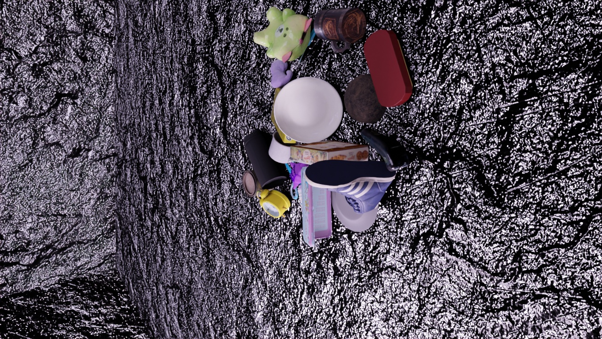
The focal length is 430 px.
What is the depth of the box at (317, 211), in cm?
118.3
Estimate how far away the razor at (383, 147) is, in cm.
102.4
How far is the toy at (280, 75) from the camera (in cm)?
129.3
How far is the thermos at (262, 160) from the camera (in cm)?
140.6
